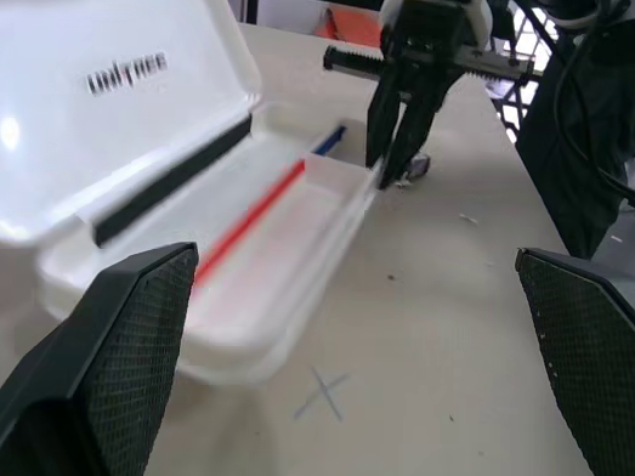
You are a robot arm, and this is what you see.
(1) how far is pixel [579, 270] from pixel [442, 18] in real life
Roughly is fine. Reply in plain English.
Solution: Roughly 8 inches in a straight line.
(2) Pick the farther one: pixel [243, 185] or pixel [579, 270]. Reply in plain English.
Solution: Pixel [243, 185] is the more distant one.
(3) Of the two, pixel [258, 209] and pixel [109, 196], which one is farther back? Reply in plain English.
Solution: I'd go with pixel [258, 209].
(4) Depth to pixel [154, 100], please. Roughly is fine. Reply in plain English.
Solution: Looks like 10 inches.
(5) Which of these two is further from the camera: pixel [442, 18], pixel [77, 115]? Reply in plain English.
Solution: Pixel [442, 18], by depth.
